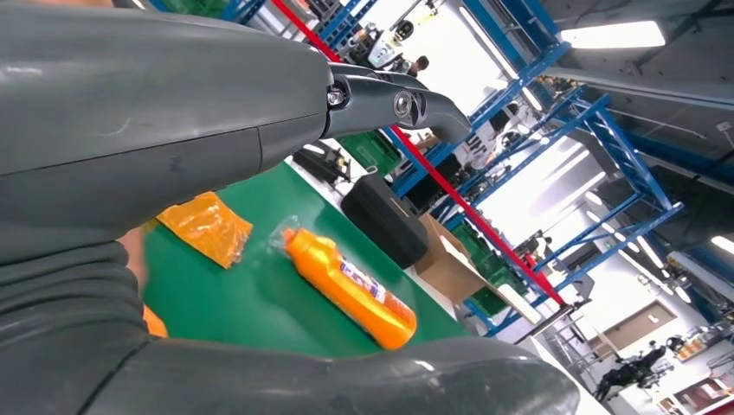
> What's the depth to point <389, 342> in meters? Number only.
0.640
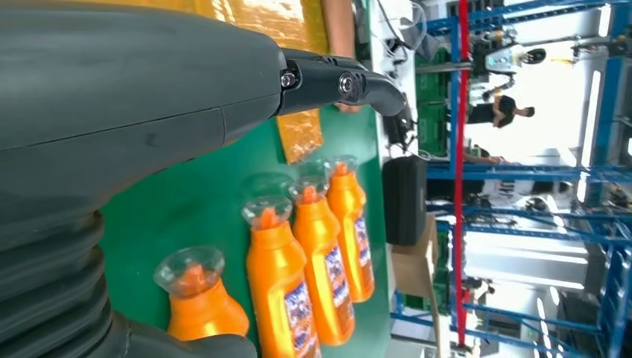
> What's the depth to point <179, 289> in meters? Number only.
0.301
